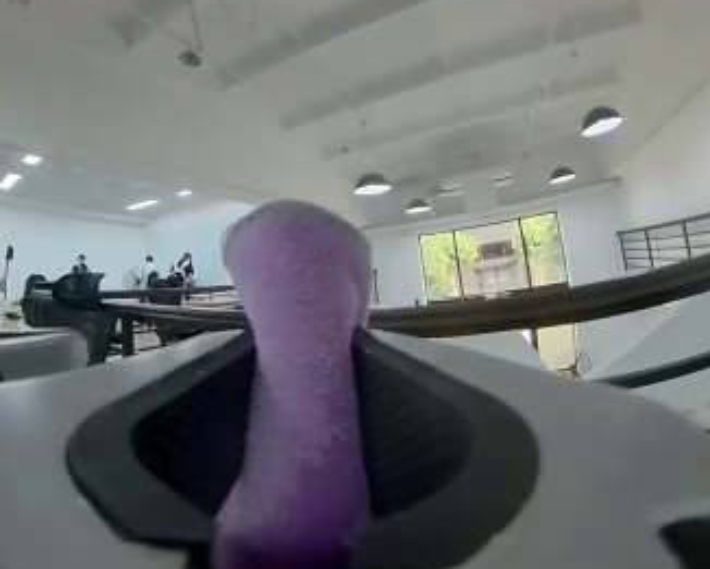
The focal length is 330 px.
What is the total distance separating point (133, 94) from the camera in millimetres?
2773

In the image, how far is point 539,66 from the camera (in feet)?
12.477

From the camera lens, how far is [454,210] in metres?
6.869

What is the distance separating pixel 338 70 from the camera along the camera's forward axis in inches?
147.28

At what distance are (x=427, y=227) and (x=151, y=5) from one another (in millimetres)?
6368

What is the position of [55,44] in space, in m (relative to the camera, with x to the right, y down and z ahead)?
(-3.005, -2.168, 1.808)

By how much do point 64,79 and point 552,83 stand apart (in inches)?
264.66

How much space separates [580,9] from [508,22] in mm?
975

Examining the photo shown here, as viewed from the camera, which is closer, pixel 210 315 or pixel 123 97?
pixel 210 315

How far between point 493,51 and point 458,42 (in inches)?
21.97

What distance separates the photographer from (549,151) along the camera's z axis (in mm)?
5910

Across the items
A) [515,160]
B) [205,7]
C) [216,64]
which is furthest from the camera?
[515,160]

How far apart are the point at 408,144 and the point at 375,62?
2.371 m

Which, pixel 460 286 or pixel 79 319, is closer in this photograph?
pixel 79 319

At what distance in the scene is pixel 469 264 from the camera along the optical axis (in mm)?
7184

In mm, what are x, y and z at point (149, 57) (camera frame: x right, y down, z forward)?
(-2322, -2433, 2597)

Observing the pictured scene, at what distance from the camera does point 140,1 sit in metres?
1.809

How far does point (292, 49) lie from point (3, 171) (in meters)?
5.852

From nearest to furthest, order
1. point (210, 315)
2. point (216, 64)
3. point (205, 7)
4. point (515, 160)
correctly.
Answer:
point (210, 315), point (205, 7), point (216, 64), point (515, 160)

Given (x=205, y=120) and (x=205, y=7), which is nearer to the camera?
(x=205, y=7)

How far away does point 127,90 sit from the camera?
105.78 inches

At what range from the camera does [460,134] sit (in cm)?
558.5

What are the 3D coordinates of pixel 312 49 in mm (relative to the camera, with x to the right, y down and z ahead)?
(-415, -2638, 3042)
